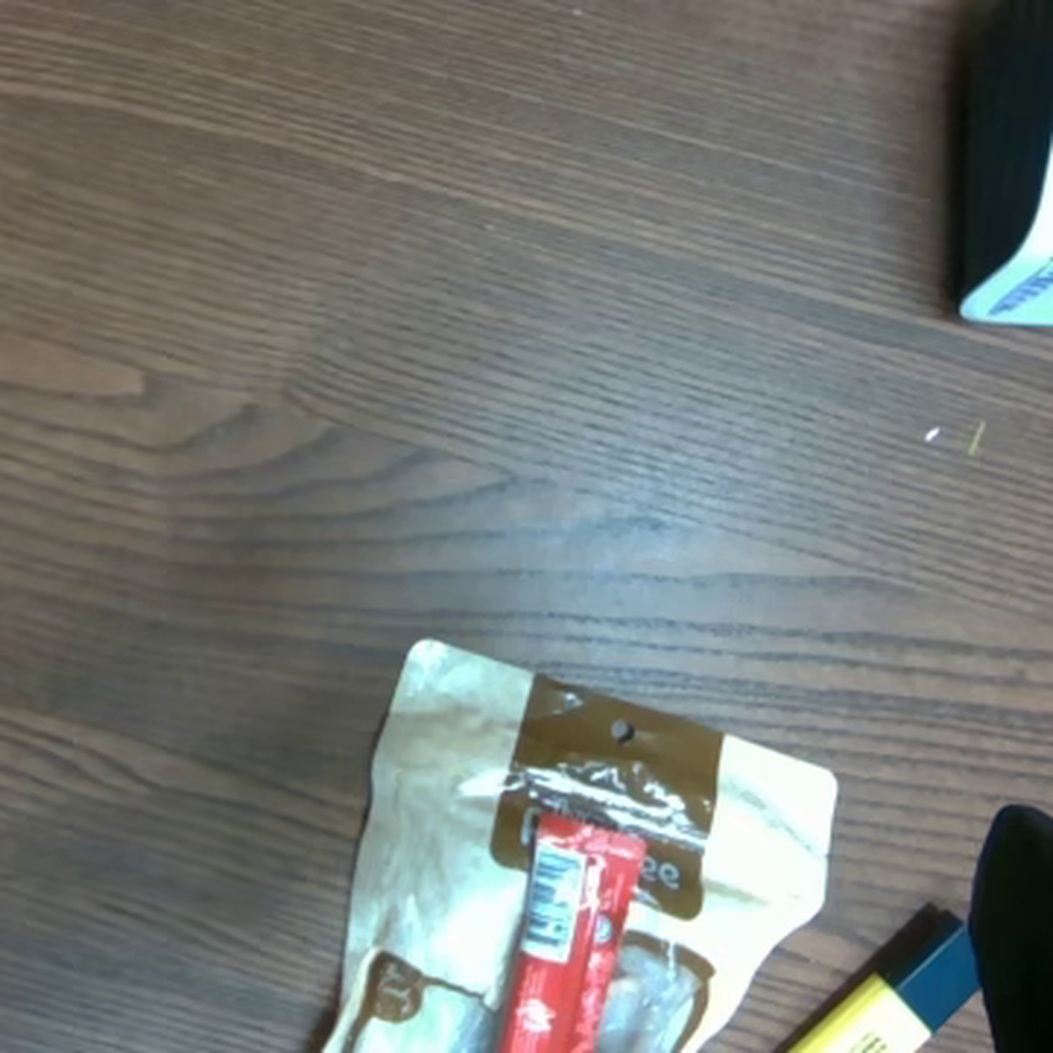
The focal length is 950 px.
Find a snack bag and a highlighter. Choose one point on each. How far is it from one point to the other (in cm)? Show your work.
Snack bag: pixel (510, 747), depth ~ 31.5 cm
Highlighter: pixel (905, 998), depth ~ 31.2 cm
Gap in the image plane ~ 15.5 cm
Depth gap = 31.5 - 31.2 = 0.3 cm
Total distance = sqrt(gap in the image plane**2 + depth gap**2) = sqrt(15.5**2 + 0.3**2) = 15.5 cm
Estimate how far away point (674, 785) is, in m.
0.32
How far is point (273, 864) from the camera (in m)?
0.32
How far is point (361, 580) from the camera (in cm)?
32.8
